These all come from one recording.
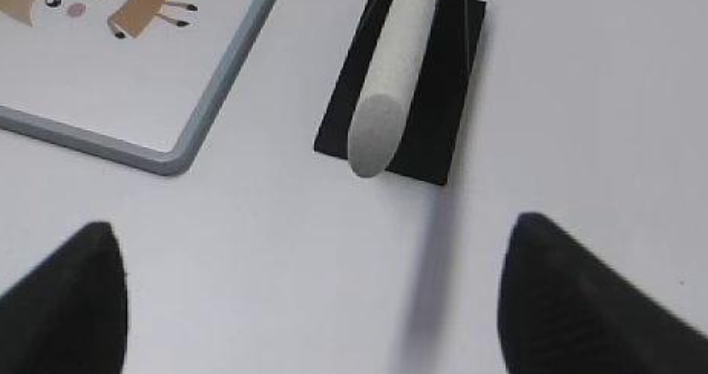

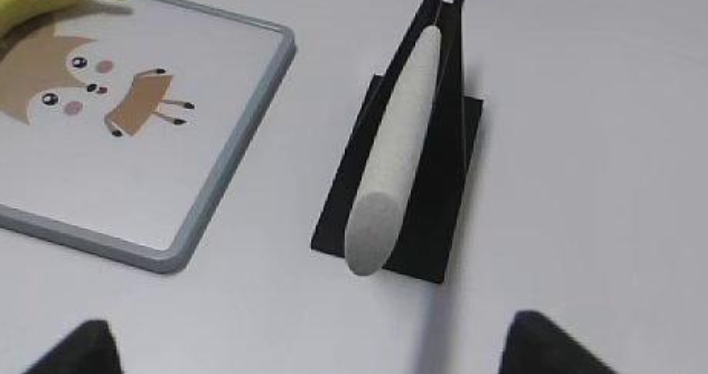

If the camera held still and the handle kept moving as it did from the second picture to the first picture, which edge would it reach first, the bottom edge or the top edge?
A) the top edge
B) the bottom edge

A

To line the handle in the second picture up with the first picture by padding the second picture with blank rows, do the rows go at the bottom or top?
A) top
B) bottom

B

